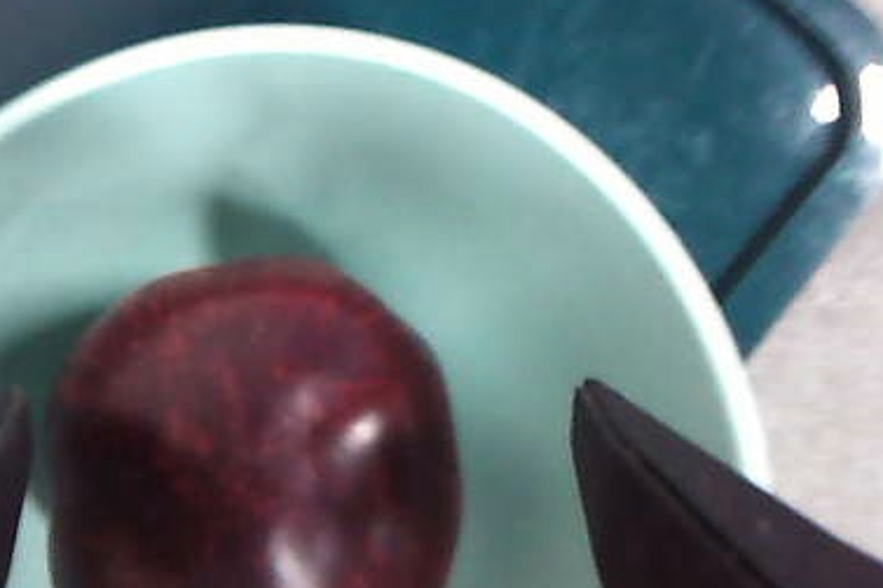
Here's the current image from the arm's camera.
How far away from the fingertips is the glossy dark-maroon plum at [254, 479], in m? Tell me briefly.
Measured at the fingertips, my distance to the glossy dark-maroon plum at [254, 479] is 0.013 m.
